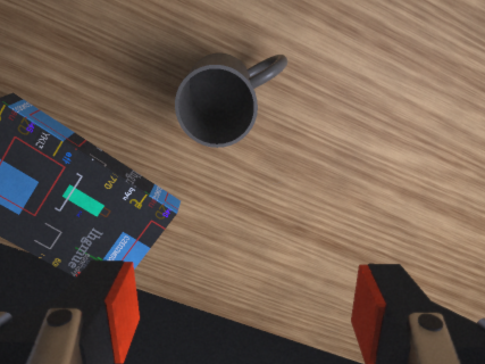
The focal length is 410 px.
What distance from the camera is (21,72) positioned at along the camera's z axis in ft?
1.384

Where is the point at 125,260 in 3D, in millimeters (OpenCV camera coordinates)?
(-134, 90, 470)

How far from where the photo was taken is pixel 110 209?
44.6cm

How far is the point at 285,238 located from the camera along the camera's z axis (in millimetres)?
500

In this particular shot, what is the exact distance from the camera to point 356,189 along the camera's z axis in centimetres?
47.7

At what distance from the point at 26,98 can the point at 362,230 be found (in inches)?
15.85

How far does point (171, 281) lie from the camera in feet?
1.710

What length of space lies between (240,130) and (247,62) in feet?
0.306

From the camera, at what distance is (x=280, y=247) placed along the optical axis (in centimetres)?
50.5

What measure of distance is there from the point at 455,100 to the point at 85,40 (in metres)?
0.386

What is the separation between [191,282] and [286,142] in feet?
0.713

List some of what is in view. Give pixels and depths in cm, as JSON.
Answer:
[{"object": "mug", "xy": [222, 98], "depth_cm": 43.1}, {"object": "book", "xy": [57, 191], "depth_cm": 43.7}]

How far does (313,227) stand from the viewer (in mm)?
495

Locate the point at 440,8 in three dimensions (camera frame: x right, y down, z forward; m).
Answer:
(0.193, -0.169, 0.406)

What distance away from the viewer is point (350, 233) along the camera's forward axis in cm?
49.9
